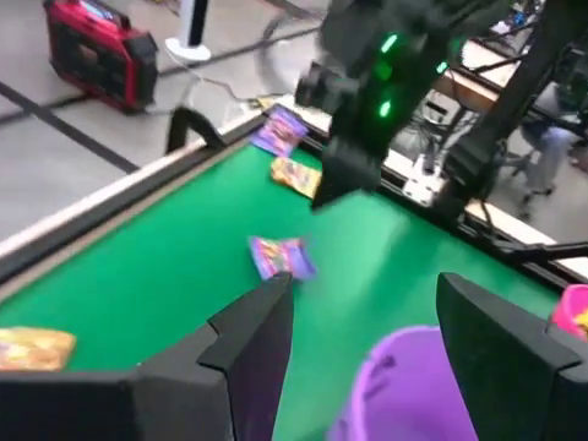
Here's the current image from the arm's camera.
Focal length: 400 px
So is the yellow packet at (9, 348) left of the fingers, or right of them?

Left

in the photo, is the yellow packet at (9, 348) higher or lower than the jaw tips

Lower

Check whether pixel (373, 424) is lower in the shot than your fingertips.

Yes

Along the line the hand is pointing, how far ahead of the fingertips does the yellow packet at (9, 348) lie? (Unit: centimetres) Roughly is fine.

Approximately 17 cm

